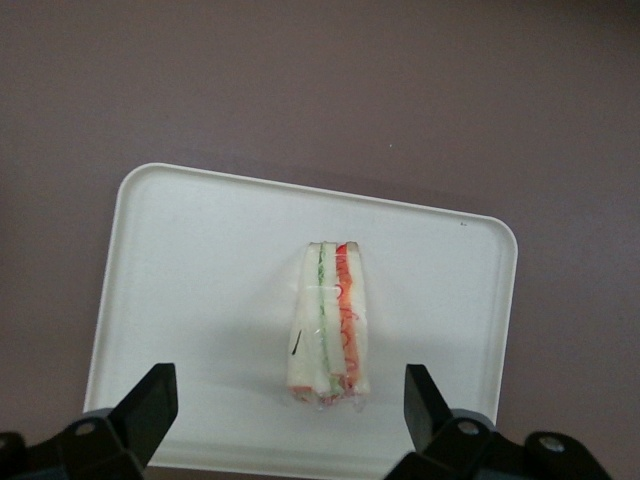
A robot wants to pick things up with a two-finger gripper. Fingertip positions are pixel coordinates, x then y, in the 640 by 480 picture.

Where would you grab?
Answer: [[282, 331], [372, 323]]

